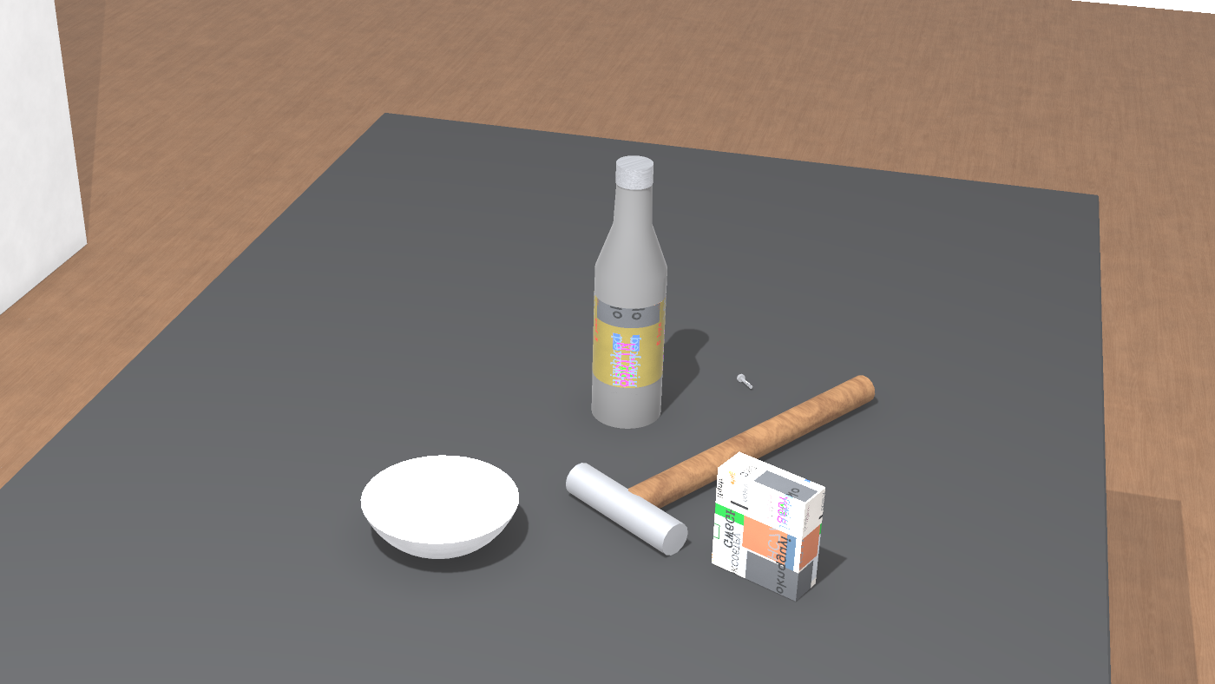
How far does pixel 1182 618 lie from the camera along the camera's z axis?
2618 millimetres

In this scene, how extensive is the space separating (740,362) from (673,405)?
0.336 feet

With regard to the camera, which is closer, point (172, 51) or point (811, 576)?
point (811, 576)

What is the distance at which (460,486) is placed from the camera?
1322mm

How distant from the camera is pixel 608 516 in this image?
1.307 m

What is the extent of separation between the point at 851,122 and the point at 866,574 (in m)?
3.300

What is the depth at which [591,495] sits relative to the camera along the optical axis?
51.75 inches

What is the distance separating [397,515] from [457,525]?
48mm

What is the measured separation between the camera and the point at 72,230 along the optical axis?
142.18 inches

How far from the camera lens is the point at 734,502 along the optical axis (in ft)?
4.036

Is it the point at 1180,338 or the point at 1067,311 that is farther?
the point at 1180,338

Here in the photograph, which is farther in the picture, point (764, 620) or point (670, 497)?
point (670, 497)

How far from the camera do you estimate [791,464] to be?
139.2 cm

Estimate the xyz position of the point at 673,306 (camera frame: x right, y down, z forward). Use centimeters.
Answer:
(6.4, -3.4, 163.5)

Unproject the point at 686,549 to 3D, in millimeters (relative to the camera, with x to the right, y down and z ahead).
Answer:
(60, 157, 1285)

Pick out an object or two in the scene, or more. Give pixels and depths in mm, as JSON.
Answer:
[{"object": "bowl", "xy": [440, 505], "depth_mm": 1317}, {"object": "hammer", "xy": [703, 466], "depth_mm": 1344}]

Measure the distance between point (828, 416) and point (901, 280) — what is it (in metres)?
0.311

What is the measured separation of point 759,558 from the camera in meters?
1.236
